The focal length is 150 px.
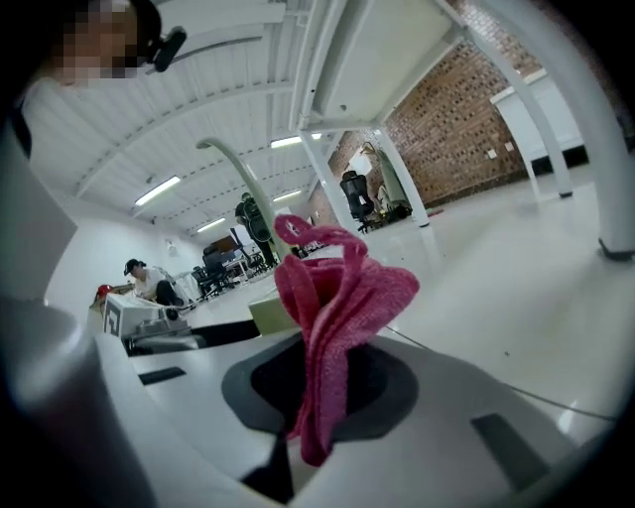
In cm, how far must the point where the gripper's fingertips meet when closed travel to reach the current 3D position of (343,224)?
56.6

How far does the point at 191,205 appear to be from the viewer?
379.7cm

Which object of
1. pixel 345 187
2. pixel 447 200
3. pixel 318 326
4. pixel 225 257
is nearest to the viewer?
pixel 318 326

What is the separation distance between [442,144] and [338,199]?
7.433 feet

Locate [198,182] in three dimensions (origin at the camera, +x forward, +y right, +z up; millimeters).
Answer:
(3050, -3221, 1927)

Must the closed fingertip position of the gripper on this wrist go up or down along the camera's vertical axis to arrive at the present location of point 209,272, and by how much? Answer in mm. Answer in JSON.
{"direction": "down", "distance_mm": 336}

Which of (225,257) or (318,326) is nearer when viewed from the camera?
(318,326)

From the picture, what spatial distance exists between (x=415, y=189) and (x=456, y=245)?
0.606m

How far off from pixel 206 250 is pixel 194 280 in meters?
2.311

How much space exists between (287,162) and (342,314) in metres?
5.198

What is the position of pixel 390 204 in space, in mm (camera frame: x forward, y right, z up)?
(2300, 1149, 842)

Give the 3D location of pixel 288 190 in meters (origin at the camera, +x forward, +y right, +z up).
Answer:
(5.576, -1.318, 2.588)

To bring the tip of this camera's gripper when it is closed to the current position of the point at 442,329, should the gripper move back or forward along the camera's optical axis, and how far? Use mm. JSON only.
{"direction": "forward", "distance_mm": 22}

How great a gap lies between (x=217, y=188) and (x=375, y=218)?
4.502 metres

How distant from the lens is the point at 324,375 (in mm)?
67

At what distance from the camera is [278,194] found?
557.5 centimetres

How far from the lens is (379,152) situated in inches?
85.49

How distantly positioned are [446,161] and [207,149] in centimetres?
434.9

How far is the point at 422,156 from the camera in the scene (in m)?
1.843

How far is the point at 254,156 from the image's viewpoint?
10.258 ft

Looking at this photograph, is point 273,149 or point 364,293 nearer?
point 364,293

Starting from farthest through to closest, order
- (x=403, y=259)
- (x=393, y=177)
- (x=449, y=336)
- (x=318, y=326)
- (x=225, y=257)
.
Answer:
(x=225, y=257) > (x=393, y=177) > (x=403, y=259) > (x=449, y=336) > (x=318, y=326)

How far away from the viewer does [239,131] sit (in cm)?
232.0

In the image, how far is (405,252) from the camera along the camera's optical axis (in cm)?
47.7

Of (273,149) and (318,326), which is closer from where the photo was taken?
(318,326)

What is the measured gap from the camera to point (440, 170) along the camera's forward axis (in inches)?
66.88

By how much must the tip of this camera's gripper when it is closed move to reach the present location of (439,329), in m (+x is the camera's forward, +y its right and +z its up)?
(0.024, 0.138, -0.030)
